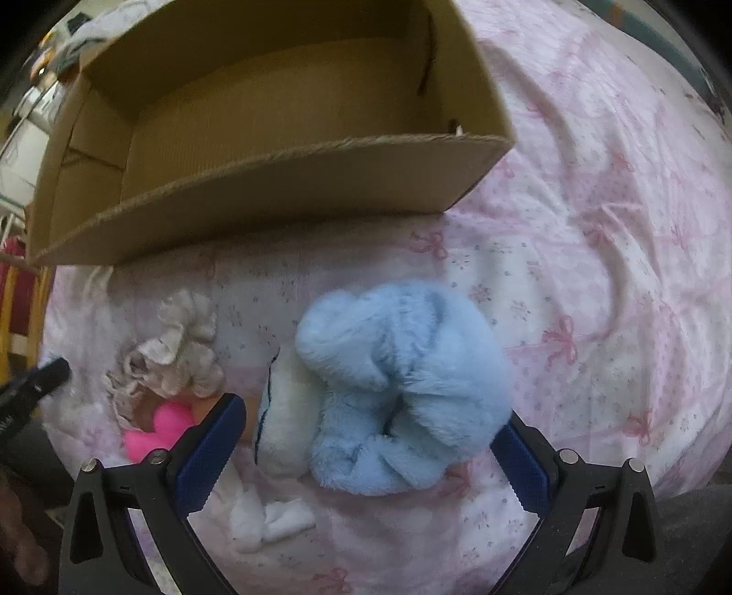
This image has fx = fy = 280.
What depth does the camera see the point at 396,370 at?

8.4 cm

Of the point at 358,171 and the point at 338,194, which lies nearer to the camera?

the point at 358,171

The point at 358,171 to the point at 255,304, how far?

8.7 cm

camera to the point at 468,525 distance pls

10.9 cm

closer one? the point at 392,164 / the point at 255,304

the point at 392,164

what depth is the point at 434,180 at

10.0 cm

